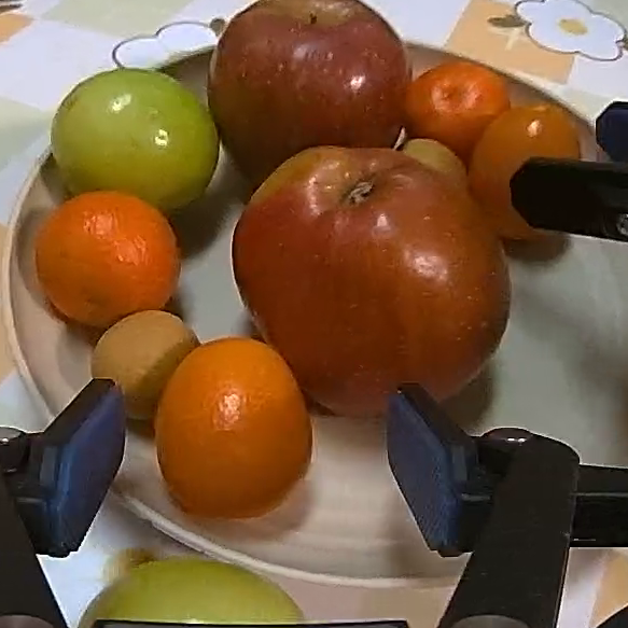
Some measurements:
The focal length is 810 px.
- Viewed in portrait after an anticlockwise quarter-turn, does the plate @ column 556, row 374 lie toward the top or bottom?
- Top
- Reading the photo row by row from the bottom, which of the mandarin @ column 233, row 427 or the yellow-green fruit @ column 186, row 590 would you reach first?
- The yellow-green fruit
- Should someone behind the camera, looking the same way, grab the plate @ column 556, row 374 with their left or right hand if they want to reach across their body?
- Left
